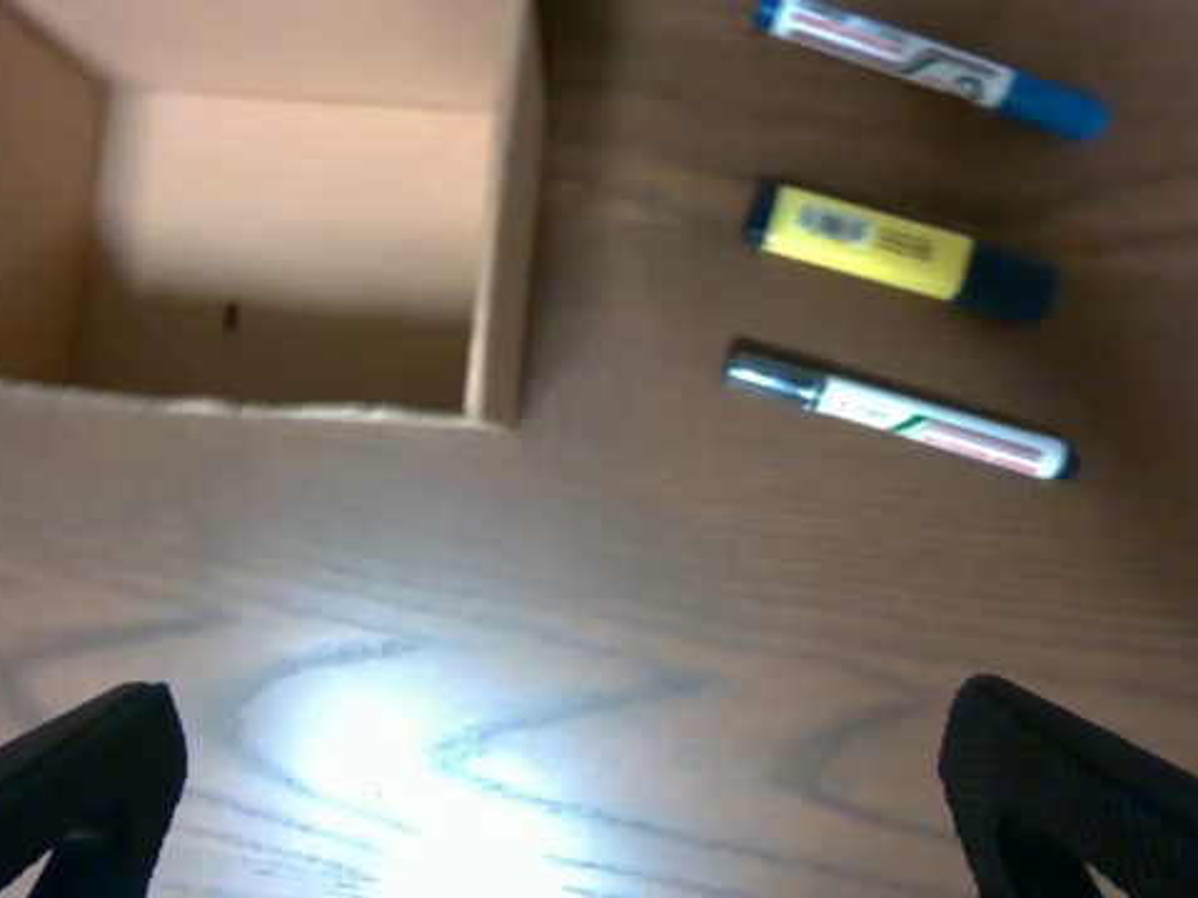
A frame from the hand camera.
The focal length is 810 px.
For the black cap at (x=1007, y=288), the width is 3.2 cm.
